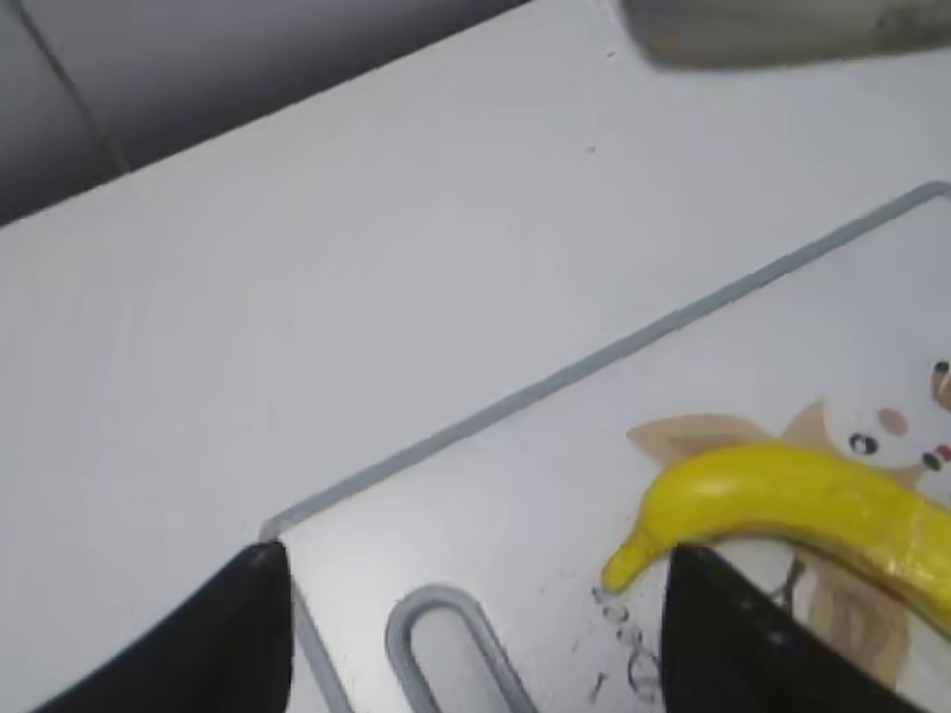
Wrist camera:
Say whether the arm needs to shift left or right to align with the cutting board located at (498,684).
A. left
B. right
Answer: B
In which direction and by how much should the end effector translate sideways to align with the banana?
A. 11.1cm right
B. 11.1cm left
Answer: A
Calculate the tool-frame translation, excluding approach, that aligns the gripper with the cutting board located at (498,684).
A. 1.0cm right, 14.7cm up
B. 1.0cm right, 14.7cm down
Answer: B
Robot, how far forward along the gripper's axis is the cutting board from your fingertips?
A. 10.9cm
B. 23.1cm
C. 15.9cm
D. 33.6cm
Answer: C
